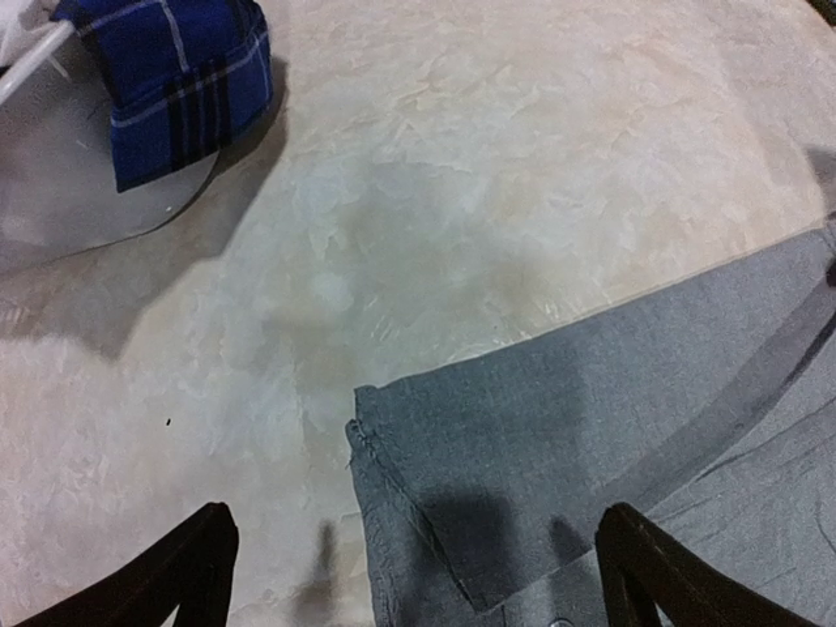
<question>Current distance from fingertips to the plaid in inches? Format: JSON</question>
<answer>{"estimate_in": 7.7}</answer>
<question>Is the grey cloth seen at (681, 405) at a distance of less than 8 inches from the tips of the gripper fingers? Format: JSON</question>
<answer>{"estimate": true}</answer>
